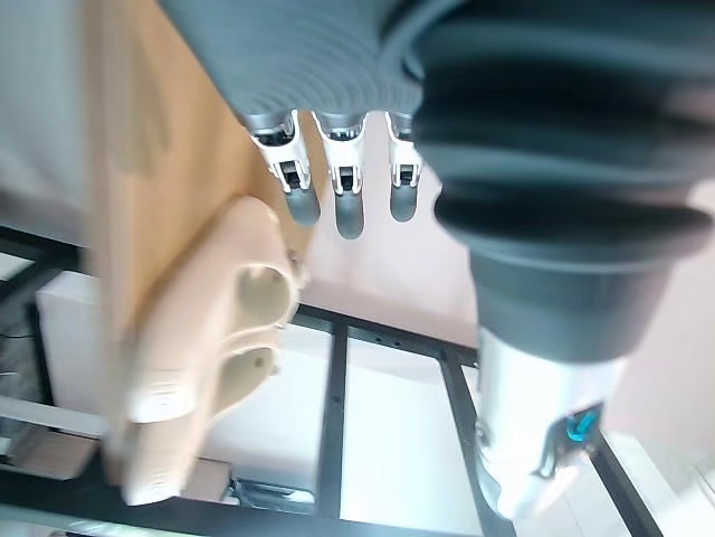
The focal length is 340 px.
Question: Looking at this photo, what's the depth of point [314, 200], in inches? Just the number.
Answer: 6.7

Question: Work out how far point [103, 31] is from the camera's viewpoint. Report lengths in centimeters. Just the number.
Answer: 9.9

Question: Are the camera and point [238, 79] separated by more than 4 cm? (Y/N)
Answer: Y

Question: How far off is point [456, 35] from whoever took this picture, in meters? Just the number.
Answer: 0.045

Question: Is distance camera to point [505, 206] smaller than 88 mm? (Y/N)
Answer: Y

